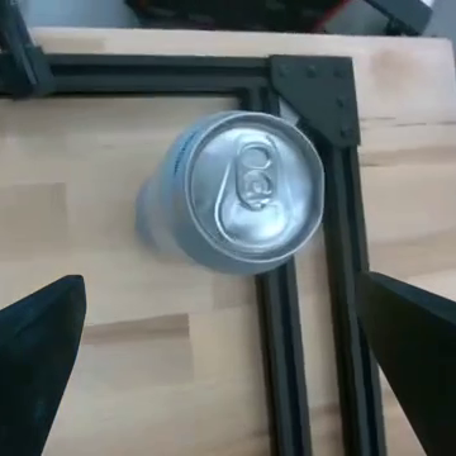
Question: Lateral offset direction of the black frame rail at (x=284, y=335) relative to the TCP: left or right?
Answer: right

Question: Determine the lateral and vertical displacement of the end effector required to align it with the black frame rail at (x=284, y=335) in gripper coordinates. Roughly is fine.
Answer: 0.05 metres to the right / 0.11 metres down

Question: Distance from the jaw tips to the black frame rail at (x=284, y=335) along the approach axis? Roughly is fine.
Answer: roughly 0.13 metres

